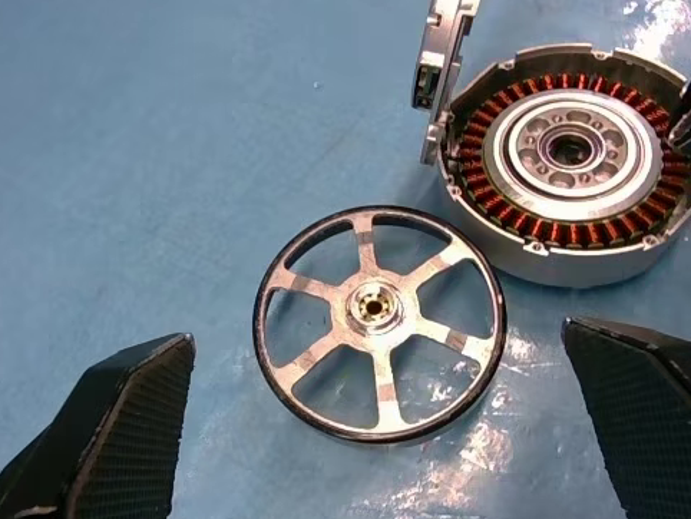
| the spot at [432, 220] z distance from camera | 20 centimeters |
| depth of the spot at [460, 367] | 19 centimeters |
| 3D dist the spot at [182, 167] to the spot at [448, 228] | 12 centimeters |
